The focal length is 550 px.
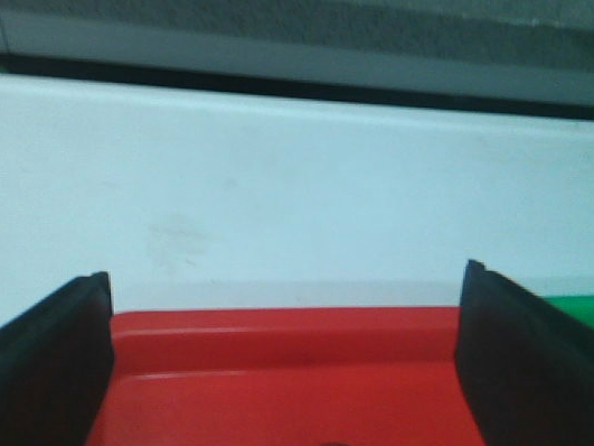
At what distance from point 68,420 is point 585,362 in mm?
81

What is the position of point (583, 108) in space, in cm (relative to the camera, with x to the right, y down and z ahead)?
(25.7, -10.3, 49.9)

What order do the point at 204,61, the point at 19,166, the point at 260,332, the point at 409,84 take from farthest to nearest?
the point at 409,84 > the point at 204,61 > the point at 19,166 > the point at 260,332

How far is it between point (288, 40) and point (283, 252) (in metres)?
0.152

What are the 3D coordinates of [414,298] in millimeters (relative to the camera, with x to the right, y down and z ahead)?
(77, 49, 368)

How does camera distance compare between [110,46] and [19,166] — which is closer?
[19,166]

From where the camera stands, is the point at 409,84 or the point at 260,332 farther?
the point at 409,84

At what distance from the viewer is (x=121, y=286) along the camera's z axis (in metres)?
0.322

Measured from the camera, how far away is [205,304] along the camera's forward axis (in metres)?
0.328

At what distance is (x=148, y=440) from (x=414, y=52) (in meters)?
0.313

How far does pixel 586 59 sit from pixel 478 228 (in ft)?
0.535

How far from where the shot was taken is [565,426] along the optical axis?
0.080m

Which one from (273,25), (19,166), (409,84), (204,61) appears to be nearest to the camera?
(19,166)

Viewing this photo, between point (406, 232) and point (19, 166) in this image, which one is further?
point (406, 232)

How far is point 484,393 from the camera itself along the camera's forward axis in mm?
106

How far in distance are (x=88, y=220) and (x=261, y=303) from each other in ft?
0.388

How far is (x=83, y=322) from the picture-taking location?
0.098 metres

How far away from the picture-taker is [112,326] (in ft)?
0.913

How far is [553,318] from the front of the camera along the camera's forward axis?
3.65 inches

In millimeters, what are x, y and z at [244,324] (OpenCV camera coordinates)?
(-28, 53, 296)

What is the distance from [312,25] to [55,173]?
19.9 centimetres

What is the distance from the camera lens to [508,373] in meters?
0.097

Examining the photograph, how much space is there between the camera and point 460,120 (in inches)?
18.69
